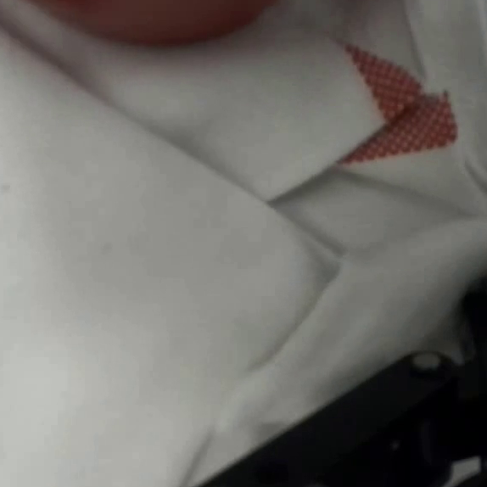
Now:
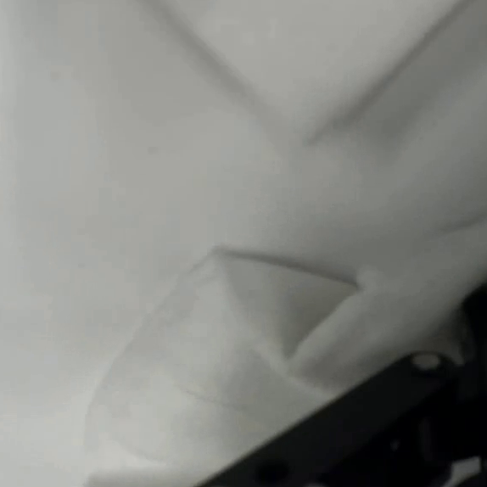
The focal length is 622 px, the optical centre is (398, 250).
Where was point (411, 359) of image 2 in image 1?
on the gripper
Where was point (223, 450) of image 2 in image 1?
out of view
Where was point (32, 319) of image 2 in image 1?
out of view
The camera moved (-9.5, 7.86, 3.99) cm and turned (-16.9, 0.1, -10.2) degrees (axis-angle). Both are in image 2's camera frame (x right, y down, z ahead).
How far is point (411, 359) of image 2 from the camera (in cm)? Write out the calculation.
Same point in image 1: it moves with the camera, so can't triangulate
Estimated depth ≈ 12.1 cm
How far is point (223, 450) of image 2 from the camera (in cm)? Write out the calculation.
Same point in image 1: out of view, so can't triangulate
Estimated depth ≈ 17.4 cm
